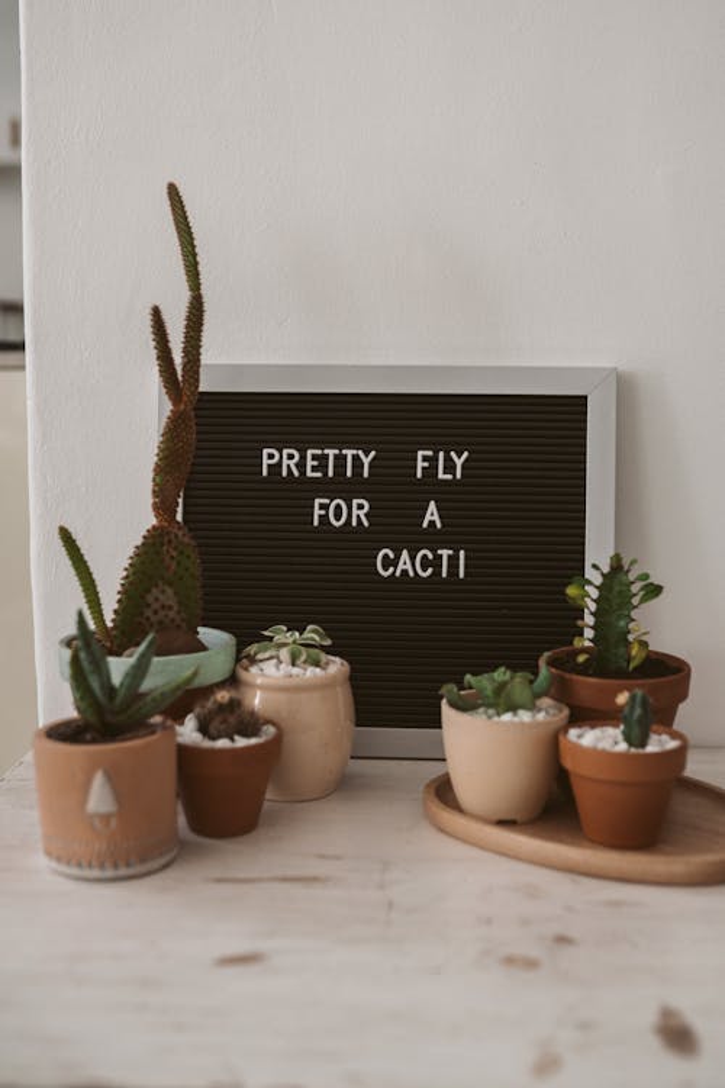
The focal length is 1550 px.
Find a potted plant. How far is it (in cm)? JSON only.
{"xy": [168, 541], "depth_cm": 99.6}
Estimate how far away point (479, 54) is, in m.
1.061
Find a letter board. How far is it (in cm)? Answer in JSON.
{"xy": [402, 518], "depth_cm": 108.1}
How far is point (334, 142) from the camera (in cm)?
107.6
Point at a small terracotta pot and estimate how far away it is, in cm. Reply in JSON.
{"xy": [108, 804], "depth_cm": 86.2}
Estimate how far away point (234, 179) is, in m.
1.083
